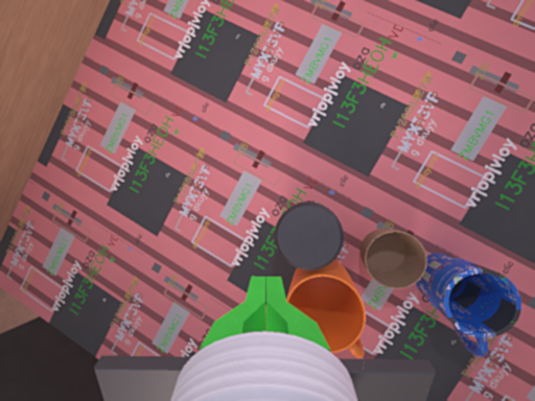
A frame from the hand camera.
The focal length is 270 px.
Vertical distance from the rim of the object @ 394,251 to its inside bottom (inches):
2.2
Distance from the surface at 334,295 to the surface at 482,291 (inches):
6.9
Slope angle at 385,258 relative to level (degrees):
0
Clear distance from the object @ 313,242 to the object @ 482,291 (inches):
4.5
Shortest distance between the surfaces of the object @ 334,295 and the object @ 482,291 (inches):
3.2
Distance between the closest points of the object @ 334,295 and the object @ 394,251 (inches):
0.9
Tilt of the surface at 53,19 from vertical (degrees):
0
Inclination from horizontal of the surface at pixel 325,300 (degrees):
0
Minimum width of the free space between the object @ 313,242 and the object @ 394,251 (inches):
1.4
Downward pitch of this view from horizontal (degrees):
81
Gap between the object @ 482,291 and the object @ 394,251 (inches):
0.5
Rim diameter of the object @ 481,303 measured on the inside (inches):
2.4
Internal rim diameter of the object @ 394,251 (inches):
2.6
